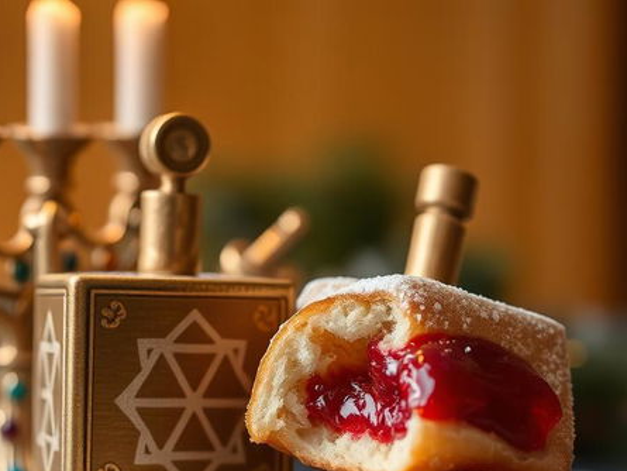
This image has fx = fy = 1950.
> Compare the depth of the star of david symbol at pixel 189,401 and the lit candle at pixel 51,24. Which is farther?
lit candle
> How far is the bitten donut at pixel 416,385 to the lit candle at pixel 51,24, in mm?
149
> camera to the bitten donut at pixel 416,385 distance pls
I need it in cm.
33.3
